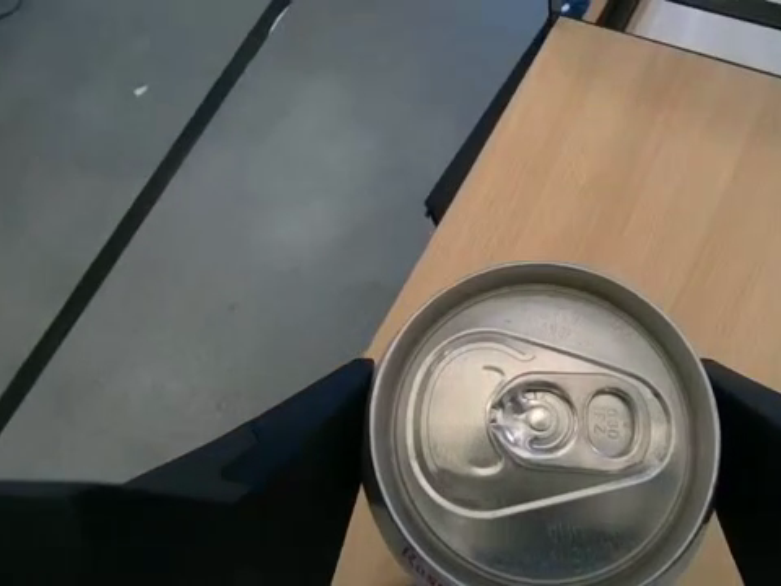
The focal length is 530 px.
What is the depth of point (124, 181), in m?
1.43
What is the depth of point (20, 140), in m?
1.56
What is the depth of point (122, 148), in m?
1.47
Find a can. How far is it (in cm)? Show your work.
Pixel: (544, 425)
Edges: (368, 424), (718, 424)
Span in the image = 718 - 368 = 350 px
Physical span ≈ 5.7 cm
Distance from the camera = focal length · physical span / span in the image = 530 · 5.7 / 350 = 8.6 cm
